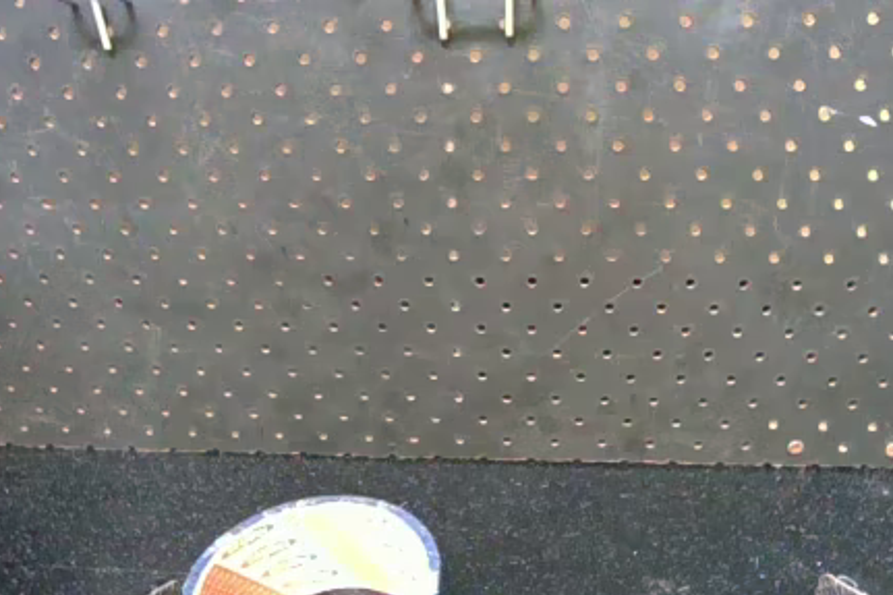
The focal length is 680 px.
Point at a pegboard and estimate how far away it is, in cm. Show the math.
Position in the image: (680, 231)
Endpoints: (503, 40), (503, 457)
Span in the image = 457 - 40 = 417 px
True span ≈ 20.9 cm
Distance = focal length × true span / span in the image = 680 × 20.9 / 417 = 34.1 cm
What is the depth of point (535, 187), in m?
0.32
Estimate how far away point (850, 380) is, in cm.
34.9
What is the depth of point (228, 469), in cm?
38.3
